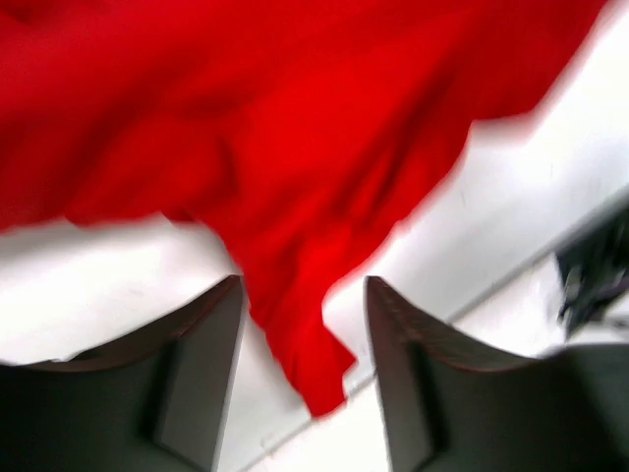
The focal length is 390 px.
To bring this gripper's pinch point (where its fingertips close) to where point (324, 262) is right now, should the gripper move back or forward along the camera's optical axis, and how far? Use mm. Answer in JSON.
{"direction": "forward", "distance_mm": 121}

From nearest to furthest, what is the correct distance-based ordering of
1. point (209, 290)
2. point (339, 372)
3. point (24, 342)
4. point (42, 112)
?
point (209, 290) < point (42, 112) < point (24, 342) < point (339, 372)

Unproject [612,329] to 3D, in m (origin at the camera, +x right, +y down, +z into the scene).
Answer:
(0.348, 0.104, 0.448)

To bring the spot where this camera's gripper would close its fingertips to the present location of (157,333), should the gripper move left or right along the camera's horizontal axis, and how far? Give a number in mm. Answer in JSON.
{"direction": "left", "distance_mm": 31}

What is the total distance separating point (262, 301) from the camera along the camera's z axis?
0.259 meters

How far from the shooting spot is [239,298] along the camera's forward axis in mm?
150

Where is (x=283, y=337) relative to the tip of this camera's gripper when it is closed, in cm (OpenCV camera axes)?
(-1.8, 5.1, 11.8)

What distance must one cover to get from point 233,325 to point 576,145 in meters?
0.373

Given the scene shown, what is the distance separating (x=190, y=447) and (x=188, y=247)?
0.169m

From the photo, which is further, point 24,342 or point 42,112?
point 24,342

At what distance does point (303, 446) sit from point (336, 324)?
108 mm

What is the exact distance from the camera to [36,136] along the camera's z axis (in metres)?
0.179

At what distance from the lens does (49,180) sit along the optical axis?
0.186 metres

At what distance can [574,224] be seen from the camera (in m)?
0.383

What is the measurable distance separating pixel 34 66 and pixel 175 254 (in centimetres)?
11.9

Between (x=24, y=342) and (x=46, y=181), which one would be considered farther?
(x=24, y=342)

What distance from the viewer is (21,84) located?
173 millimetres

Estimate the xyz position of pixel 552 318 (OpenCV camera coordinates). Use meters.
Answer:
(0.247, 0.080, 0.400)

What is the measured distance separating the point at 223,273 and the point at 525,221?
27.8cm

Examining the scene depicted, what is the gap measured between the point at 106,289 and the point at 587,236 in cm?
43.7

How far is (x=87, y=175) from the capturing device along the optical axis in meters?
0.194

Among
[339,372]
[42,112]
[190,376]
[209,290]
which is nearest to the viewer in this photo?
[190,376]

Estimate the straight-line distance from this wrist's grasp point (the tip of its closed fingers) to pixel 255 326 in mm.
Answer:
141

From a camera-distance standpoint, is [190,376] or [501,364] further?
[190,376]

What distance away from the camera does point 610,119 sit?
1.214 ft

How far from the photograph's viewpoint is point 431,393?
69mm

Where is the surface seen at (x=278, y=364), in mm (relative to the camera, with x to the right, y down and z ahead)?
(-29, 92, 287)
